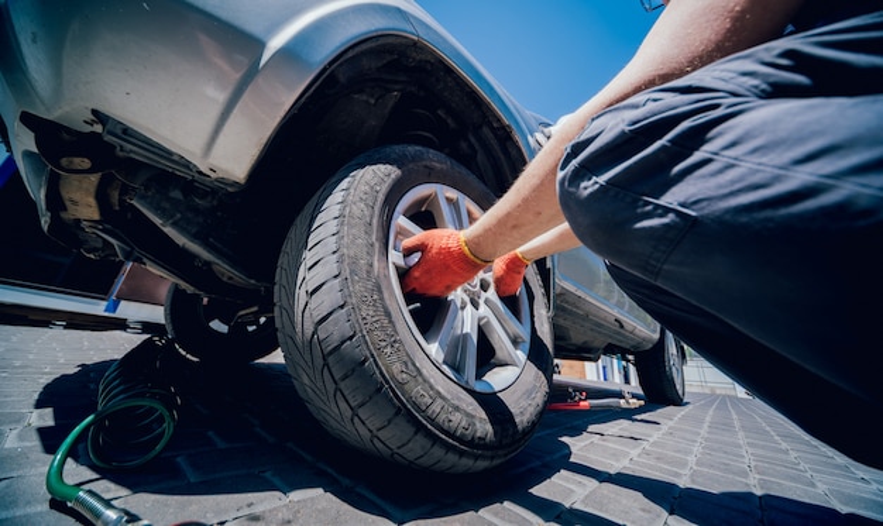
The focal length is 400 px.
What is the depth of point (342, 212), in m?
0.787
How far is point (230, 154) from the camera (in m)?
0.684
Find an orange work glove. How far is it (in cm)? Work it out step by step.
Position in the image: (439, 263)
Edge pixels: (402, 278), (490, 261)
Apparent span = √((490 − 402)² + (278 − 261)²) = 90 px
Real span ≈ 18.6 cm
Distance = focal length × real span ÷ apparent span = 400 × 18.6 ÷ 90 = 82.7 cm
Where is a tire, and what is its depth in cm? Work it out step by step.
Position in the image: (408, 334)
Edge pixels: (335, 179), (481, 470)
Apparent span = √((481 − 335)² + (470 − 179)²) = 326 px
Real span ≈ 62.8 cm
Distance = focal length × real span ÷ apparent span = 400 × 62.8 ÷ 326 = 77.1 cm
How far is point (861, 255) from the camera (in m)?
0.338
